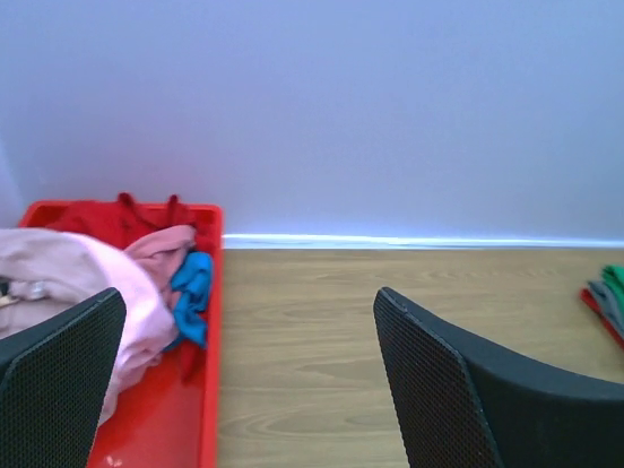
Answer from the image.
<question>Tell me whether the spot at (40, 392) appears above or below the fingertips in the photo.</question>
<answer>Below</answer>
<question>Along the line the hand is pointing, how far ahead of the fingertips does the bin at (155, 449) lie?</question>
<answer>Approximately 5.5 centimeters</answer>
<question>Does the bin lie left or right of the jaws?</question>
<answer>Left</answer>
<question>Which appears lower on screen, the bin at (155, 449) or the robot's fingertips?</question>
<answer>The bin at (155, 449)</answer>
